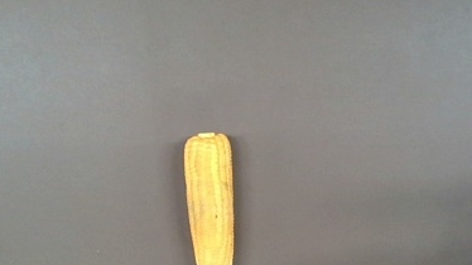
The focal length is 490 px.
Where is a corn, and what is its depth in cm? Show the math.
Pixel: (207, 153)
Edges: (188, 207), (232, 205)
Size in pixels = √((232 − 188)² + (207 − 205)²) = 44 px
True size ≈ 4.6 cm
Depth = focal length × true size / size in pixels = 490 × 4.6 / 44 = 51.2 cm
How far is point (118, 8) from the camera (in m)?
0.51
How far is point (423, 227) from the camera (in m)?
0.56
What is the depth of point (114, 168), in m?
0.54
